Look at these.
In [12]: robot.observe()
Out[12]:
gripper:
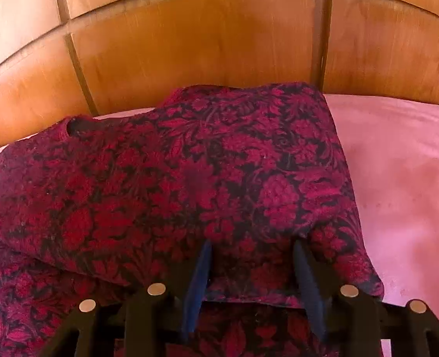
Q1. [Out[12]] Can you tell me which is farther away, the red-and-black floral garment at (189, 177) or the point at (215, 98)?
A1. The point at (215, 98).

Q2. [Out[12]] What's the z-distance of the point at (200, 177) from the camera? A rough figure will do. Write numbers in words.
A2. One hundred forty millimetres.

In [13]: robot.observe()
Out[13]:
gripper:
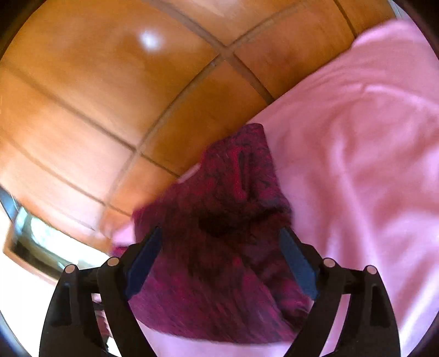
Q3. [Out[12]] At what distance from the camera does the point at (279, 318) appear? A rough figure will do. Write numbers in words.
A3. One hundred four millimetres.

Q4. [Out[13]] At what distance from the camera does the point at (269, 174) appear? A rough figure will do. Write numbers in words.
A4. One hundred ninety-eight millimetres.

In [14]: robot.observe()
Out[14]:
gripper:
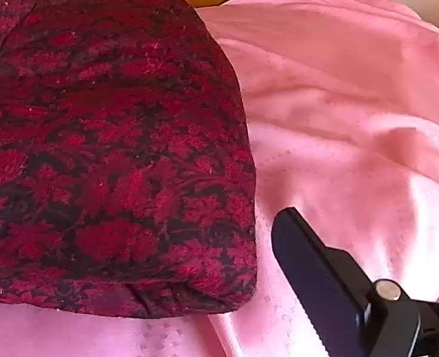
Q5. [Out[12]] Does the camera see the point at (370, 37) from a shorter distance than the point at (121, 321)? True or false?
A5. False.

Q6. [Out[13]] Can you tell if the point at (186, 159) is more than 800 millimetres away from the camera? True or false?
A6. False.

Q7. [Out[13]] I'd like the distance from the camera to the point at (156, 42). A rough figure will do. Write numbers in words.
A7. Two hundred forty-nine millimetres.

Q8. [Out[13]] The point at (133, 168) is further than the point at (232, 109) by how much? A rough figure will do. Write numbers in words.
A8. Ninety-seven millimetres.

